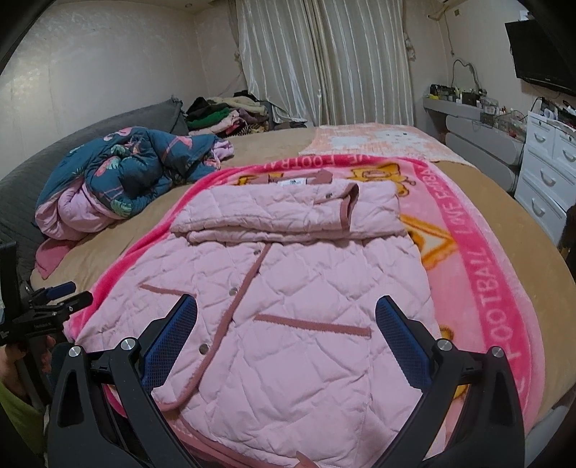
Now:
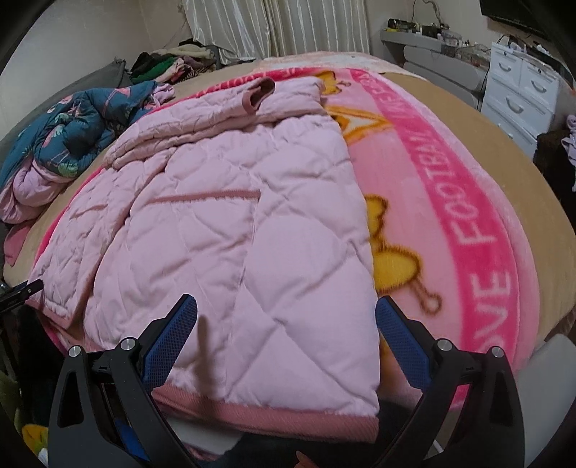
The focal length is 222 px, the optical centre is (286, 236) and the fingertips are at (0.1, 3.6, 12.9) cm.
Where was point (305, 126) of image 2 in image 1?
[394, 253]
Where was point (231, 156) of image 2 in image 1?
[335, 280]
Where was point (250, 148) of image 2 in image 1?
[352, 275]
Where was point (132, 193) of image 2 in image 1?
[227, 291]
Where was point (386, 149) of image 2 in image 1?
[454, 278]
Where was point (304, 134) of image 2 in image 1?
[395, 264]
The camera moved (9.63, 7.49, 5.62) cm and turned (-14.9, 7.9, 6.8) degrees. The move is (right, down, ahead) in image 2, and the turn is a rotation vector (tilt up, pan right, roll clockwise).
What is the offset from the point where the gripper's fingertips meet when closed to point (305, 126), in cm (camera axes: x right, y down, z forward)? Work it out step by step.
In image 1: (394, 253)
Lens distortion: too large to triangulate
Estimated depth ≈ 27.8 cm
Right of the camera ≈ 2.6 cm
Down from the camera ≈ -15.3 cm
Offset = (right, down, depth) - fingertips = (2.6, -15.3, 27.8) - (0.1, 3.6, 12.9) = (2.5, -18.9, 14.9) cm
Between the fingers? no
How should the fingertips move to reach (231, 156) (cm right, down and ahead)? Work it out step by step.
In image 1: (335, 280)
Lens distortion: too large to triangulate
Estimated depth ≈ 25.4 cm
Right of the camera ≈ -6.8 cm
Down from the camera ≈ -9.8 cm
Offset = (right, down, depth) - fingertips = (-6.8, -9.8, 25.4) - (0.1, 3.6, 12.9) = (-6.9, -13.4, 12.5) cm
Between the fingers? no
